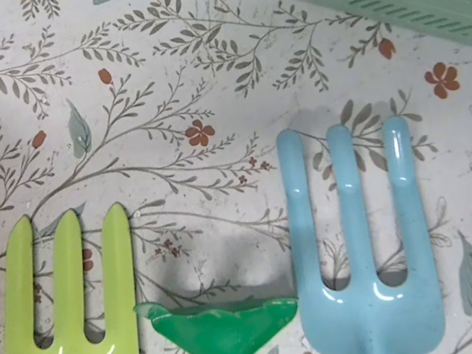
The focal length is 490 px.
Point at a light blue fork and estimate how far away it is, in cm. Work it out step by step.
Location: (372, 322)
Edge pixels: (320, 352), (442, 336)
Span in the image = √((442 − 320)² + (352 − 336)²) = 123 px
True span ≈ 5.5 cm
Depth = focal length × true span / span in the image = 490 × 5.5 / 123 = 21.9 cm
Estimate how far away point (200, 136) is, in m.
0.27
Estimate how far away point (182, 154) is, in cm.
26.8
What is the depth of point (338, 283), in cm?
24.1
